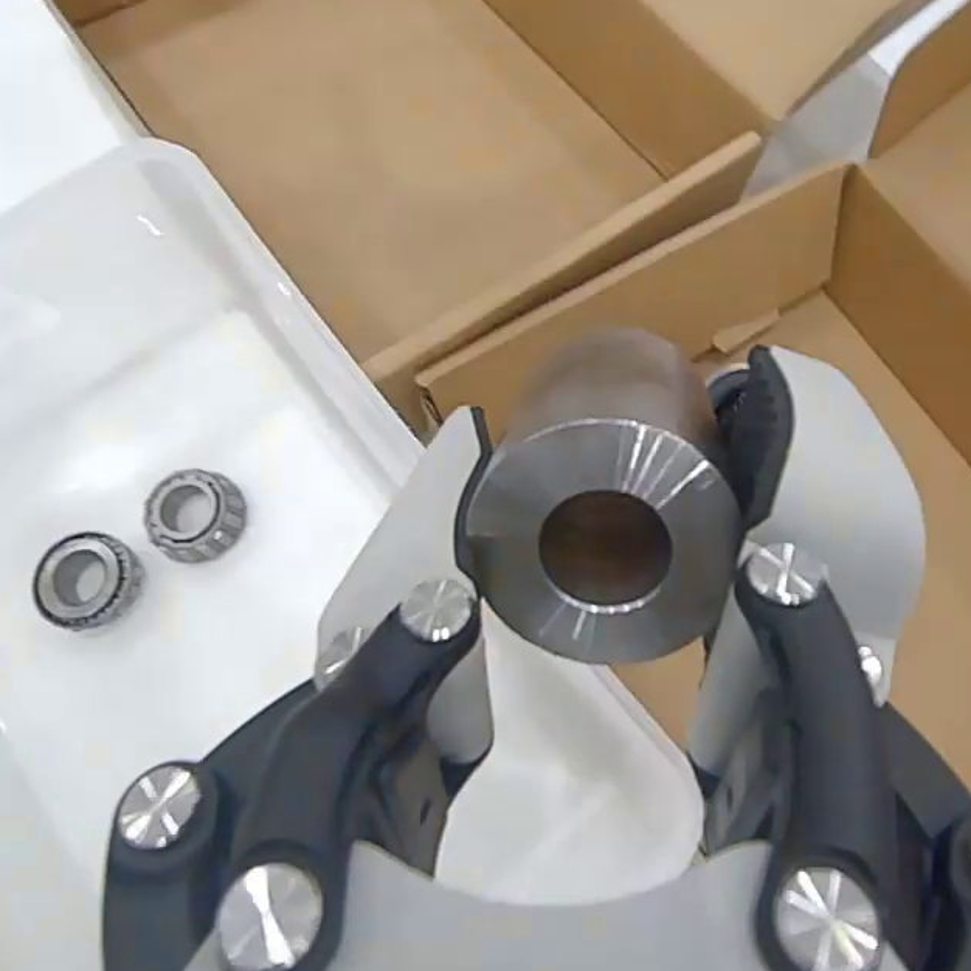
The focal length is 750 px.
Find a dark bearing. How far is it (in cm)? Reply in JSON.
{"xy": [196, 514], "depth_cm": 30.2}
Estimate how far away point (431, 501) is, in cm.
10.6
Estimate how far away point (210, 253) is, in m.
0.307
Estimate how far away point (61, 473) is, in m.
0.311
